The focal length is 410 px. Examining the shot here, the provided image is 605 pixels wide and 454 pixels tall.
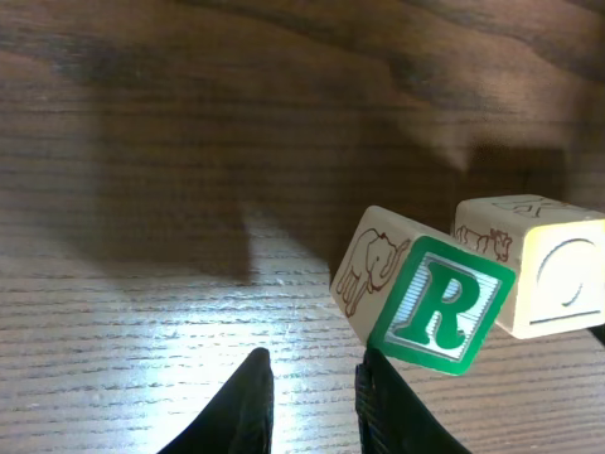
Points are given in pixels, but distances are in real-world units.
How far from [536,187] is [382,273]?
67 mm

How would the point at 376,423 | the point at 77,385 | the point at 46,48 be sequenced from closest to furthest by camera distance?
the point at 376,423 → the point at 46,48 → the point at 77,385

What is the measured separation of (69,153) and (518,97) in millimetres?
121

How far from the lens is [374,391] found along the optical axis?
7.4 centimetres

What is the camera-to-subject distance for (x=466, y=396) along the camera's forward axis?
14.4 centimetres

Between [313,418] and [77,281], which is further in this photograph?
[313,418]

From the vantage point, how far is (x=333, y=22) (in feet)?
0.331

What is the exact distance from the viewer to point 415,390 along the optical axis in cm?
13.8

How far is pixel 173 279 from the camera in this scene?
110mm

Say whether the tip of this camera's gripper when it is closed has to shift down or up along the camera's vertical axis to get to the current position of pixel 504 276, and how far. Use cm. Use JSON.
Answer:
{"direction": "up", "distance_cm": 2.2}

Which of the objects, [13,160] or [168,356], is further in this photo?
[168,356]

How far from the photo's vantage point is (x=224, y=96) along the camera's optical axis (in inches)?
3.95

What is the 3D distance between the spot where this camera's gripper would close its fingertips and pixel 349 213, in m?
0.044

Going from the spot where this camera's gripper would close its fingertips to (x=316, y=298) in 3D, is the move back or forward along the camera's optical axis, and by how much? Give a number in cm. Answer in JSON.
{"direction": "forward", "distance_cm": 2.5}

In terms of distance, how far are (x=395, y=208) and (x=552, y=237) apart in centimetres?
4.0

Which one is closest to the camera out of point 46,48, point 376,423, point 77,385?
point 376,423

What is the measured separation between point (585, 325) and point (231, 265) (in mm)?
96

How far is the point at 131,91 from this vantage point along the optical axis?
96mm

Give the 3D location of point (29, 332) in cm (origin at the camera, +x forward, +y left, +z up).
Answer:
(10.5, 7.0, -2.7)

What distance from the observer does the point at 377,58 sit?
10.6 cm

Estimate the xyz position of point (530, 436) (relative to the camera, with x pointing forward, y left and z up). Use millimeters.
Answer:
(156, -89, -82)

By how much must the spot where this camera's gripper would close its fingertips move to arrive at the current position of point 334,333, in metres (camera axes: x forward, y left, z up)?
(0.030, -0.009, 0.001)

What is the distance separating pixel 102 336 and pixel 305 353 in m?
0.057

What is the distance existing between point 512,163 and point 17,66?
0.429ft

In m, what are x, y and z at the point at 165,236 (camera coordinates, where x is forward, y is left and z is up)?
(0.106, 0.035, -0.002)

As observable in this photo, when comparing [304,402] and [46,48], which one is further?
[304,402]

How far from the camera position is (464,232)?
117 mm
